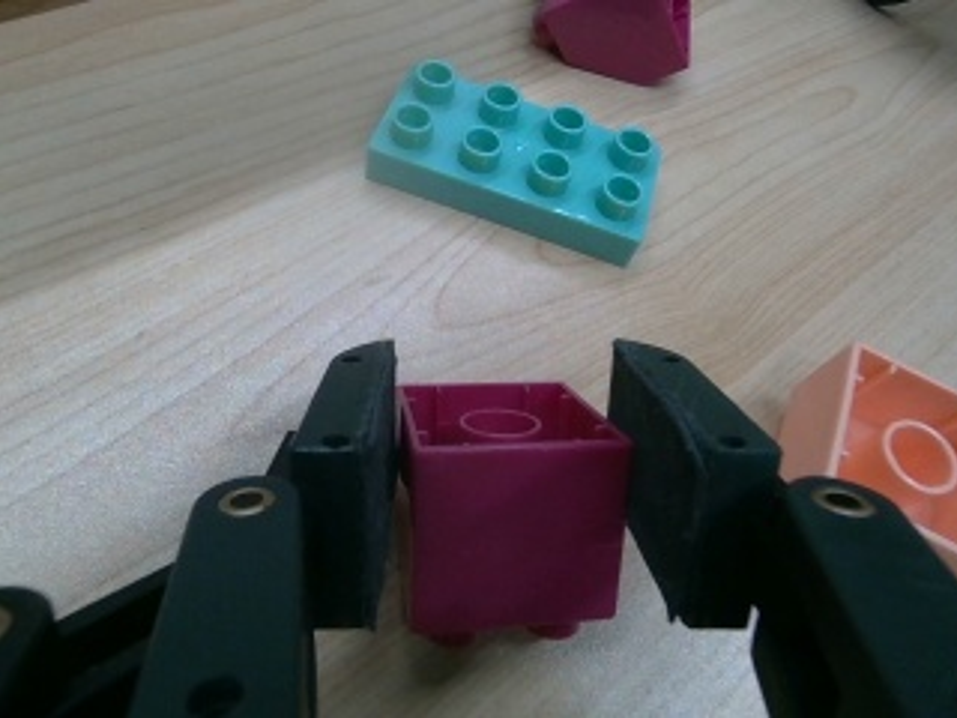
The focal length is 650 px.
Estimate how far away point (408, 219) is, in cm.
14.5
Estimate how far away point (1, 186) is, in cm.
13.4
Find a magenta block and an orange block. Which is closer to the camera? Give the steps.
Magenta block: pixel (509, 501), depth ≈ 8.1 cm
Orange block: pixel (919, 450), depth ≈ 11.1 cm
Comparison: 8.1 < 11.1
Closer to the camera: magenta block
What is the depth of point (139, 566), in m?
0.104
